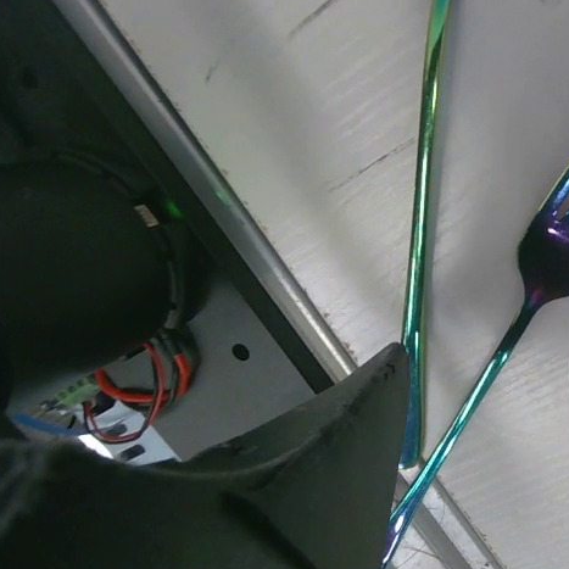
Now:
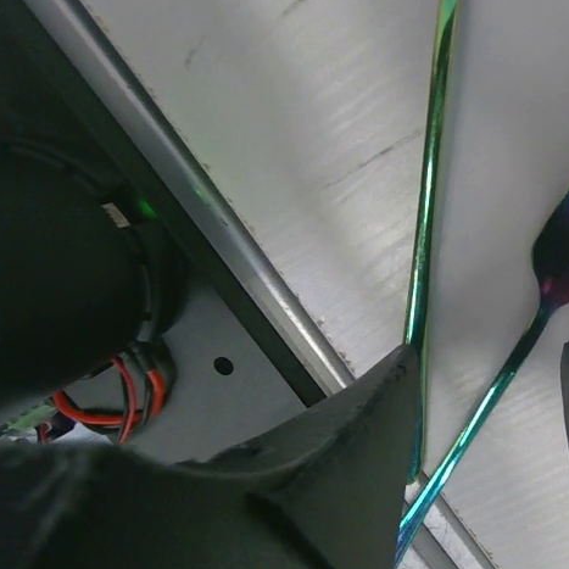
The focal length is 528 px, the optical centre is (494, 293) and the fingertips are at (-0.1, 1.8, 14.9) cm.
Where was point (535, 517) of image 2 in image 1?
[527, 501]
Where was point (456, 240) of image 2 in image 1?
[448, 239]
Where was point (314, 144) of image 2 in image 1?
[320, 151]
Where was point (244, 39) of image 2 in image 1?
[256, 58]
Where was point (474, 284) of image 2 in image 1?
[466, 280]
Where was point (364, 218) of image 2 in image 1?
[365, 219]
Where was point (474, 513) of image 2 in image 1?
[469, 497]
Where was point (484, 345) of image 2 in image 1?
[476, 338]
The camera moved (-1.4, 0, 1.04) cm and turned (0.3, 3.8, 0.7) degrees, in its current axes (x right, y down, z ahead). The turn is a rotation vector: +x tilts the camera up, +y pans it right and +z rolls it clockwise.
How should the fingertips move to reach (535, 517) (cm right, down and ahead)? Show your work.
Match in image 1: (527, 501)
Lens distortion: small
Without the rotation = (527, 501) rotated by (-0.3, -3.8, -0.7) degrees = (495, 504)
Shift in x = 495 - 535 = -40 px
Pixels from centre = 495 - 494 = 1 px
Depth = (focal length · move right - pixels from centre · move ahead) / shift = (528 · (-1.4) - 1 · 1.04) / (-40) = (-739.2 - 1.04) / (-40) = -740.24 / (-40) = 18.5 cm
Right of the camera = (x - centre x) · depth / focal length = (535 - 494) · 18.5 / 528 = 1.4 cm
Down from the camera = (y - centre y) · depth / focal length = (517 - 293) · 18.5 / 528 = 7.8 cm
From the fingertips = (right, down, depth) - fingertips = (1.4, 7.8, 18.5) - (-0.1, 1.8, 14.9) = (1.5, 6.0, 3.6) cm
Between the fingers? no
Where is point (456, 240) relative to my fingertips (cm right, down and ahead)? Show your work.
Match in image 1: (448, 239)
Lens distortion: small
Without the rotation = (448, 239) rotated by (-0.3, -3.8, -0.7) degrees = (412, 242)
Shift in x = 412 - 456 = -44 px
Pixels from centre = 412 - 494 = -82 px
Depth = (focal length · move right - pixels from centre · move ahead) / shift = (528 · (-1.4) - (-82) · 1.04) / (-44) = (-739.2 - (-85.28)) / (-44) = -653.92 / (-44) = 14.9 cm
Right of the camera = (x - centre x) · depth / focal length = (456 - 494) · 14.9 / 528 = -1.1 cm
Down from the camera = (y - centre y) · depth / focal length = (240 - 293) · 14.9 / 528 = -1.5 cm
From the fingertips = (right, down, depth) - fingertips = (-1.1, -1.5, 14.9) - (-0.1, 1.8, 14.9) = (-1.0, -3.3, 0.0) cm
Between the fingers? no
